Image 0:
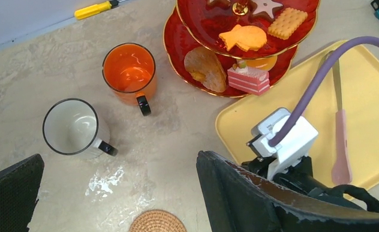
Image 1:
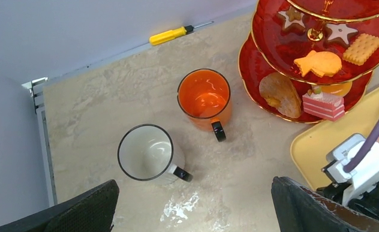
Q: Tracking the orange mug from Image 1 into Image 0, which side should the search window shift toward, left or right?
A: left
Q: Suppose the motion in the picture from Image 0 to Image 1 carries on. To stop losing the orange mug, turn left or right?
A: right
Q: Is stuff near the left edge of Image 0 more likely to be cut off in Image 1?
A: no
